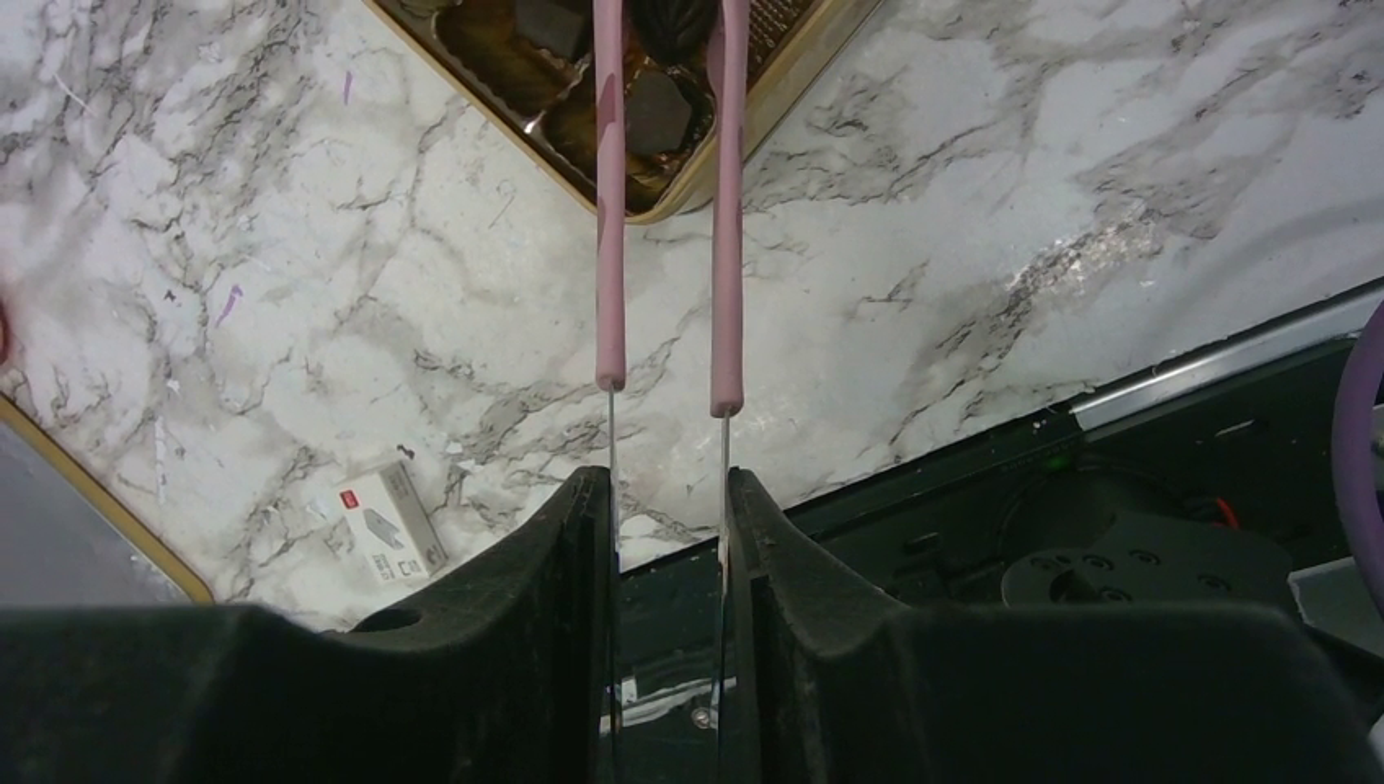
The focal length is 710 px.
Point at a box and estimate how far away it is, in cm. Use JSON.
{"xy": [387, 518], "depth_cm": 32.1}
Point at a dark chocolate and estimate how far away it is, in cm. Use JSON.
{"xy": [655, 105], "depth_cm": 22.9}
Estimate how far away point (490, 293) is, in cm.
29.1
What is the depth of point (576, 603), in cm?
9.9
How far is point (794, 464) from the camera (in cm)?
28.1
